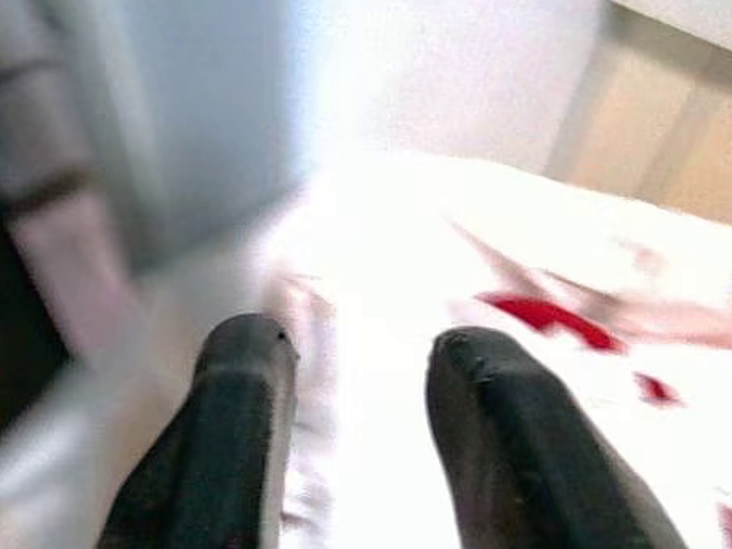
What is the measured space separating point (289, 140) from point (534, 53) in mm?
152

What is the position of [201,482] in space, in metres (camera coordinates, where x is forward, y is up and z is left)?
(0.059, -0.020, 0.016)

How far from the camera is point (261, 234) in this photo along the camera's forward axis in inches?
8.78

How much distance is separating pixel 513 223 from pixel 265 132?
0.342ft

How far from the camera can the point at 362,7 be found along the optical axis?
21.6 cm

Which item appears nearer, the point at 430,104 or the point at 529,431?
the point at 529,431

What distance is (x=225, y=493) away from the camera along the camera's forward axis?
59 millimetres

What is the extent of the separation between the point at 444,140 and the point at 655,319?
0.120 meters

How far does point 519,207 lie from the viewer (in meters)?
0.260

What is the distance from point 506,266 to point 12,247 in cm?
32.2

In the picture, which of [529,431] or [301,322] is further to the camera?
[301,322]

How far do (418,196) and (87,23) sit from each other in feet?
0.561

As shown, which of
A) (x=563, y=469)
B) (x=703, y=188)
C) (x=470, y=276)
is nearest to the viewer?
(x=563, y=469)

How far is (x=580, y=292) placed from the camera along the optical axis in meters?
0.272

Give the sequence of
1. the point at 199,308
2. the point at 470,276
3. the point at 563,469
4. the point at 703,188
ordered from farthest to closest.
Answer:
1. the point at 703,188
2. the point at 470,276
3. the point at 199,308
4. the point at 563,469

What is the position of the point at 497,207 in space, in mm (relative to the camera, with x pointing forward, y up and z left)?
(261, 26, -51)

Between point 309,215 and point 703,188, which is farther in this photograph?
point 703,188

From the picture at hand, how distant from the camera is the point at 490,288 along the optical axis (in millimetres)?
275

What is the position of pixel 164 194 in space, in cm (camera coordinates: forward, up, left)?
(33.2, 4.2, 10.6)

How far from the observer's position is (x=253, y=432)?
0.216ft

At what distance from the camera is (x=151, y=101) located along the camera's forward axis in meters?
0.292

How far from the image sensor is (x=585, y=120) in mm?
409
